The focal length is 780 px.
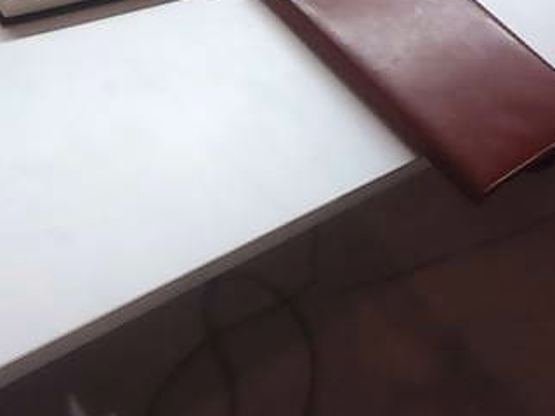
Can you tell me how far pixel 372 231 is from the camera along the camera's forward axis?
150.2 centimetres

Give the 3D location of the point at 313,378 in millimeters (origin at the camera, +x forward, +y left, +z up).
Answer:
(1278, -54, -268)

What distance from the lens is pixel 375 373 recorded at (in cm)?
131.9

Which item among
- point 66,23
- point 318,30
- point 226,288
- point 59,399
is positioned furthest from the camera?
point 226,288

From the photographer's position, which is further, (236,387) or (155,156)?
(236,387)

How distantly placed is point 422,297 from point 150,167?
1070 mm

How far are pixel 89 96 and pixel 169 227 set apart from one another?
9.9 centimetres

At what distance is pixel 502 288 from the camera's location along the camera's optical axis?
151.3cm

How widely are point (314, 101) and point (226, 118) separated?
0.07 meters

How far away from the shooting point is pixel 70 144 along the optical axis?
0.43 meters

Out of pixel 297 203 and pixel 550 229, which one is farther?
pixel 550 229

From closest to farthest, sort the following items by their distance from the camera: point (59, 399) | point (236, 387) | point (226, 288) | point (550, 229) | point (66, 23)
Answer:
point (66, 23) < point (59, 399) < point (236, 387) < point (226, 288) < point (550, 229)

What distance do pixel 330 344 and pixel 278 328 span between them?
9.0 cm

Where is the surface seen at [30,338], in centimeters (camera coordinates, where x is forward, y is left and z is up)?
(36.0, 11.4, -6.0)

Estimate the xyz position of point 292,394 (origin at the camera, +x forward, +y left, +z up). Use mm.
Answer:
(1249, -21, -286)

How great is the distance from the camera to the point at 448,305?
57.12 inches

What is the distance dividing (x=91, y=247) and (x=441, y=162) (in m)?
0.23

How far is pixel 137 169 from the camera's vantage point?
0.44m

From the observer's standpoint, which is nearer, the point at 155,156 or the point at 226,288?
the point at 155,156

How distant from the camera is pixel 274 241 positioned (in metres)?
0.46

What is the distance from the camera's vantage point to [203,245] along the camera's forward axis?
1.383 ft

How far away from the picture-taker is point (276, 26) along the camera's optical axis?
548mm

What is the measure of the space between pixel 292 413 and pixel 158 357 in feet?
0.72
